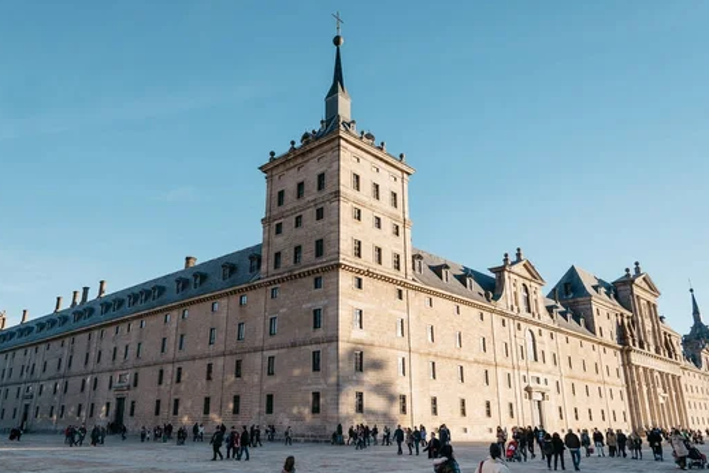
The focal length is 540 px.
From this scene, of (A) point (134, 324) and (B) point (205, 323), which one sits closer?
(B) point (205, 323)

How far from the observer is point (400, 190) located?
47.6 metres

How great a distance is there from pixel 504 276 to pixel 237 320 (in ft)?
98.4

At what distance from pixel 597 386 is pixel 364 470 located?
60.2 m

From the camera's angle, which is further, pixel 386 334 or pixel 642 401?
pixel 642 401

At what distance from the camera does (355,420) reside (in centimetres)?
3608

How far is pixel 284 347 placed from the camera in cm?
3996

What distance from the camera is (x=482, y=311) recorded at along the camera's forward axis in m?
54.0

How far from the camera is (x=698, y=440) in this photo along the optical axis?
48.2 metres

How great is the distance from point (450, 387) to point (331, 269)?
16182mm

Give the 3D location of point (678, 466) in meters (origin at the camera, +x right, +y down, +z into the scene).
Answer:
(13.55, 9.67, 22.92)

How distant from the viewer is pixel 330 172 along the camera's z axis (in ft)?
139

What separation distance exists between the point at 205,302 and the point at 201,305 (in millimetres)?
748

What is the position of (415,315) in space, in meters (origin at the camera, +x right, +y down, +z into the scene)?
(5.01, 6.50, 44.50)

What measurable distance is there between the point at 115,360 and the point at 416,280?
35.0 metres

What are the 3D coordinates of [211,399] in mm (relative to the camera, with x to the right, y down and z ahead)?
(-11905, 13602, 44215)

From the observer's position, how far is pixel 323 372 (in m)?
36.7

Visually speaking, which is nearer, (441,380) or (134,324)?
(441,380)

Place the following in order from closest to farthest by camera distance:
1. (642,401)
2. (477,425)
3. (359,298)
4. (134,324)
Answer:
(359,298) < (477,425) < (134,324) < (642,401)

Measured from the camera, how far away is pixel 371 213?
4339 centimetres

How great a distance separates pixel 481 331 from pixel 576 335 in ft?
73.1

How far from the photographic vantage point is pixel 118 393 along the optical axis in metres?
54.9

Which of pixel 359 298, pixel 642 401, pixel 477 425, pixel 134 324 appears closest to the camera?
pixel 359 298
